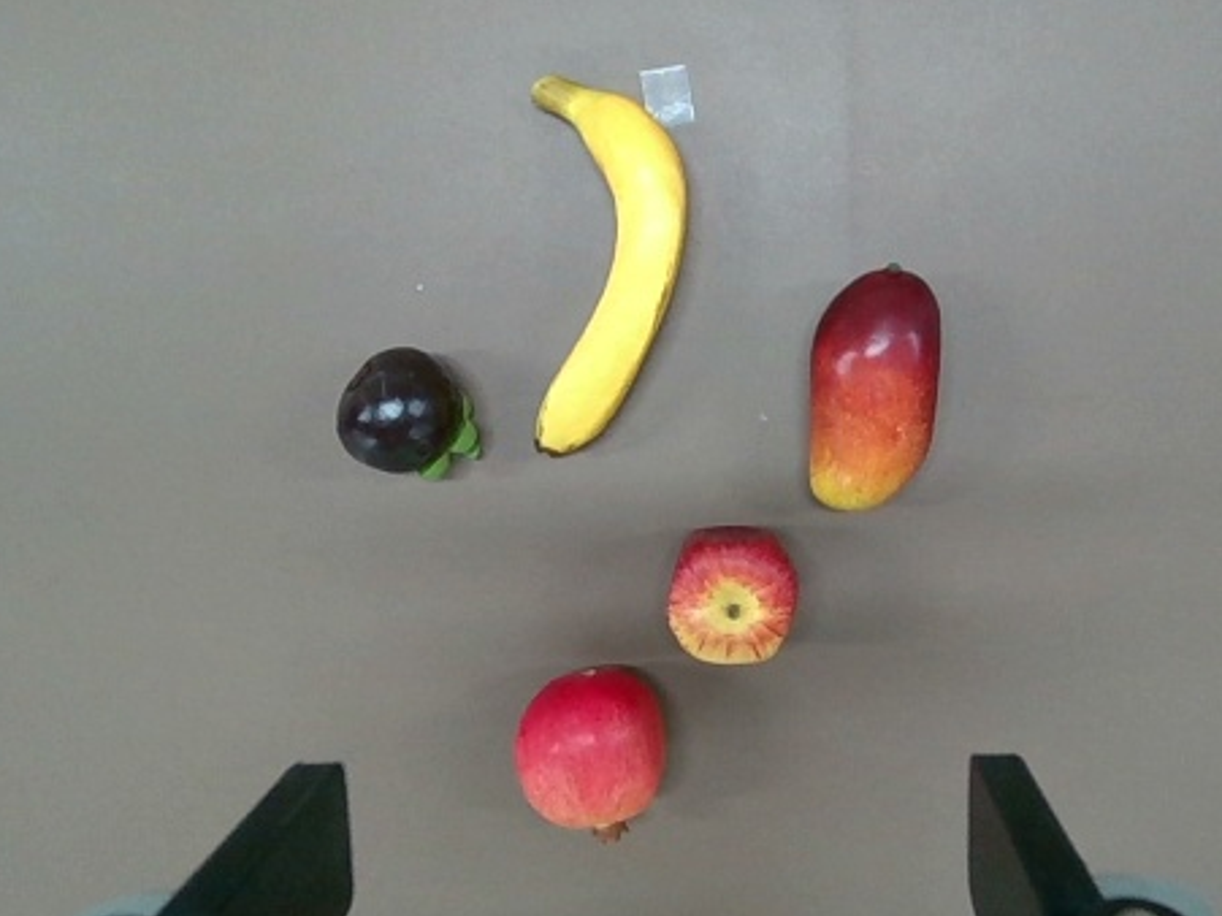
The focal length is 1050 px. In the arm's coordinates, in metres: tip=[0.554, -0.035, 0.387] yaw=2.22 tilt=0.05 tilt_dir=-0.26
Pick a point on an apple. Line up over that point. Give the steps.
Apple: at (735, 597)
Going straight down, the gripper lands at: (740, 416)
Error right in the picture ≈ -0.003 m
Error up in the picture ≈ -0.078 m
Picture right, in the arm's axes = (cos(yaw), sin(yaw)) = (cos(2.22), sin(2.22)) = (-0.605, 0.797)
Picture up, in the arm's axes = (-sin(yaw), cos(yaw)) = (-0.797, -0.605)
Move = error right * picture right + error up * picture up = -0.003 * (-0.605, 0.797) + (-0.078) * (-0.797, -0.605) = (0.064, 0.045) m
Goal = tip + move = (0.554, -0.035) + (0.064, 0.045) = (0.618, 0.010) m
Length of the move = sqrt(0.064^2 + 0.045^2) = 0.078 m
Lined up to begin with (within 0.02 m)? 0.078 >= 0.02, so no
